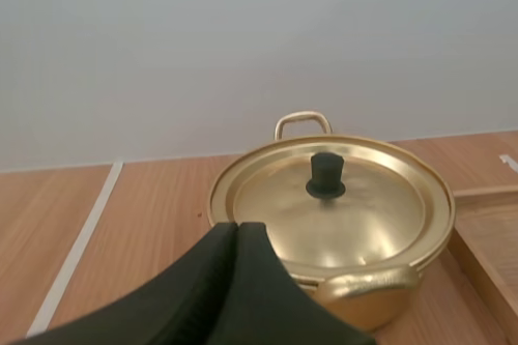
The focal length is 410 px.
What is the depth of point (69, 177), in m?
0.458
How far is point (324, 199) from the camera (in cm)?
27.3
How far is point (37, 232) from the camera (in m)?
0.373
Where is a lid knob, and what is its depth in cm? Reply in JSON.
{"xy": [324, 185], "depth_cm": 27.5}
